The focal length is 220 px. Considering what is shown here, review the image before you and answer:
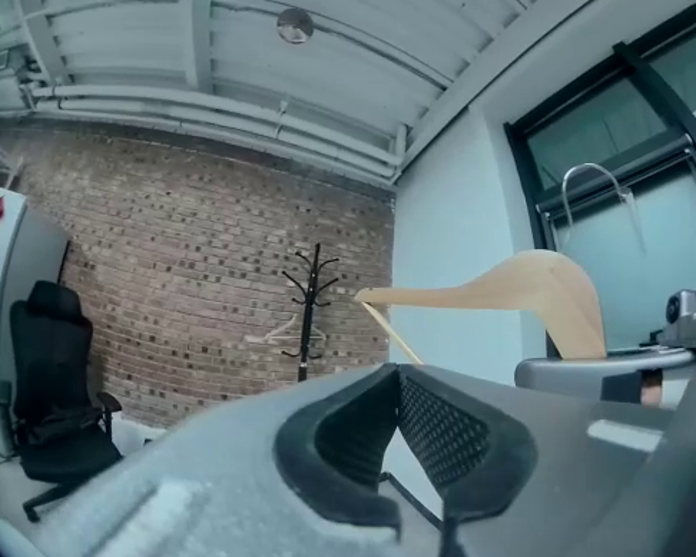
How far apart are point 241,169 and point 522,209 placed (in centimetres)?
188.2

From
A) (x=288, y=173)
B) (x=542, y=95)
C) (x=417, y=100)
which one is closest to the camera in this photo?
(x=542, y=95)

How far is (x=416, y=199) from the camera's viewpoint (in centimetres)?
155.7

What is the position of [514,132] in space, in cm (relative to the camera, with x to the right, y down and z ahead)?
(106.8, -97.7, 97.3)

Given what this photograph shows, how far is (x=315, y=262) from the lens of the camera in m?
1.37

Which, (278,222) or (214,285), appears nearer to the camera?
(214,285)

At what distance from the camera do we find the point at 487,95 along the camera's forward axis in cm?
87.8

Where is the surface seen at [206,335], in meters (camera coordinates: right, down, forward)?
(-0.891, 0.362, 1.279)

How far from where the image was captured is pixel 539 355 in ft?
2.23

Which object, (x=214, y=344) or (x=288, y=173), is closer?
(x=214, y=344)

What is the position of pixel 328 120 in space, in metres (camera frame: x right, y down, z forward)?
(-0.204, -1.271, 1.526)

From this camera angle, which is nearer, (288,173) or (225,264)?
(225,264)

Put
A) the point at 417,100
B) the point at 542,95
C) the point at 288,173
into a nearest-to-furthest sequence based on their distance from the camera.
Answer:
the point at 542,95, the point at 417,100, the point at 288,173

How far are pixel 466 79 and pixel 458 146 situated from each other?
18.41 inches

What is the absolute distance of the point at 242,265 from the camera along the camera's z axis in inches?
55.84

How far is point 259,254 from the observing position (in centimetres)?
146.5

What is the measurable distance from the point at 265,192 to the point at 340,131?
77.3 cm

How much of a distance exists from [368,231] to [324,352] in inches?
39.76

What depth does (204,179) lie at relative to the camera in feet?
4.58

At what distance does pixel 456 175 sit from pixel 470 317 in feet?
2.85

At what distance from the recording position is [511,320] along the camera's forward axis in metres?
0.71

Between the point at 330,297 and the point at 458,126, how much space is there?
152.1 cm

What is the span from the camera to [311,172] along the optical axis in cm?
168.3
